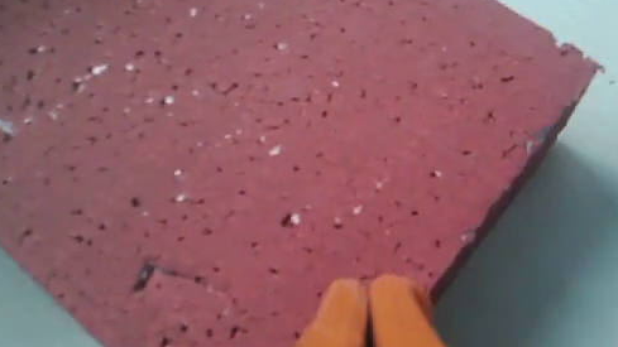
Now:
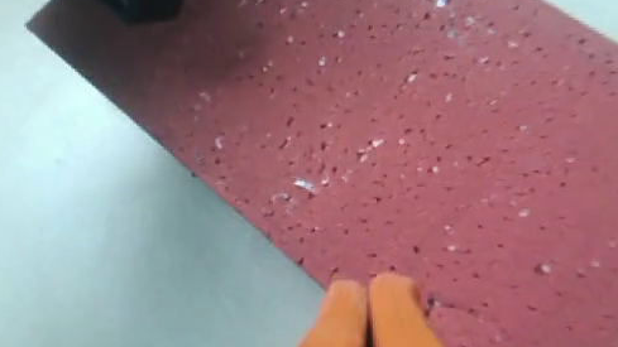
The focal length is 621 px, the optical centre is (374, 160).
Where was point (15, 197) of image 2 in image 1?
out of view
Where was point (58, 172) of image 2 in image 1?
out of view
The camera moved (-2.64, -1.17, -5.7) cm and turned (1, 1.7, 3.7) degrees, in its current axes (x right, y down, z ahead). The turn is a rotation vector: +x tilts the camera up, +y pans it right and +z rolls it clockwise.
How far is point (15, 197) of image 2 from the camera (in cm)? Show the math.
Same point in image 1: out of view, so can't triangulate
Estimated depth ≈ 26.7 cm
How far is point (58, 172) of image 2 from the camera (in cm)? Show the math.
Same point in image 1: out of view, so can't triangulate
Estimated depth ≈ 26.9 cm
